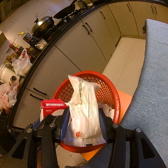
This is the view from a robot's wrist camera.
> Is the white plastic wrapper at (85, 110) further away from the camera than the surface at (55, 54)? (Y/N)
N
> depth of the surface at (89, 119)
I'd say 0.097 m.
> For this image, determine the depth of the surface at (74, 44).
I'd estimate 0.659 m.
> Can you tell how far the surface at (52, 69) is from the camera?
Around 0.589 m.
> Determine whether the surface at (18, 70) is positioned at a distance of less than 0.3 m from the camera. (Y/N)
N
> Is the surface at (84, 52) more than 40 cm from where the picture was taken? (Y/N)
Y
